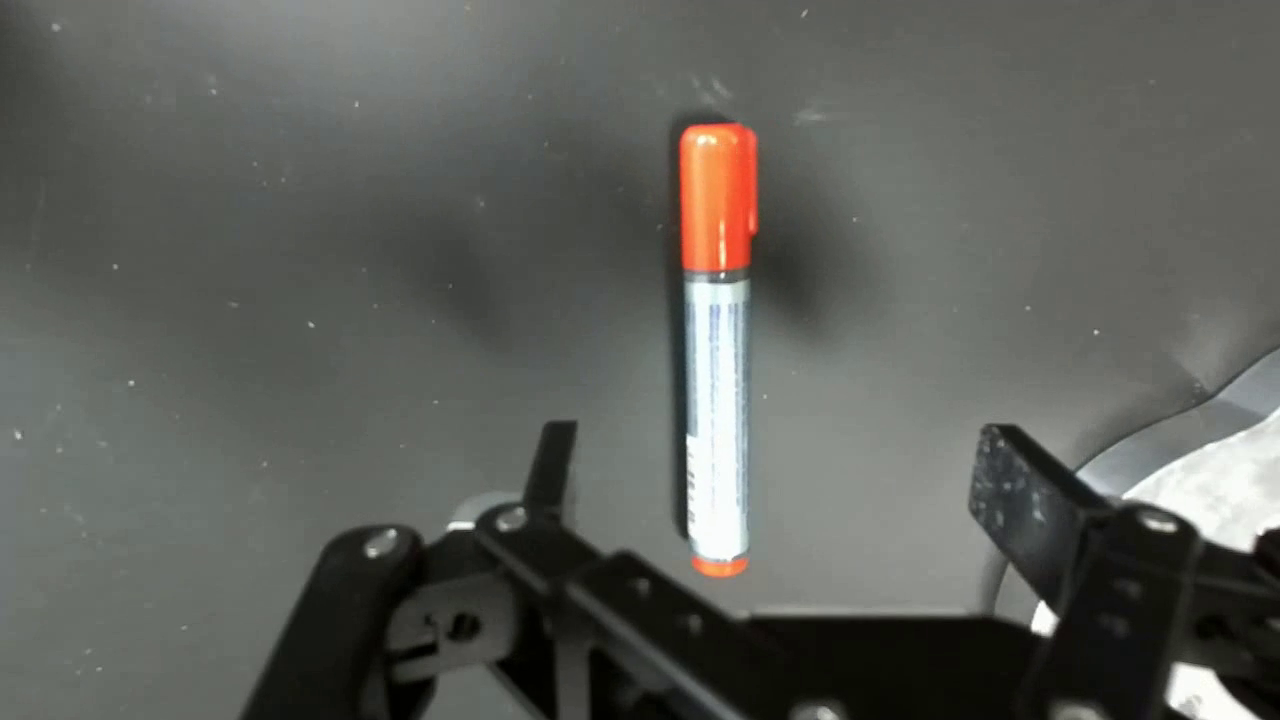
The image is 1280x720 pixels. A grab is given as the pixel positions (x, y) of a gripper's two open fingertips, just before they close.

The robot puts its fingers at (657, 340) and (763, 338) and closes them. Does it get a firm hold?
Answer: Yes

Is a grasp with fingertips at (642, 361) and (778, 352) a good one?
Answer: Yes

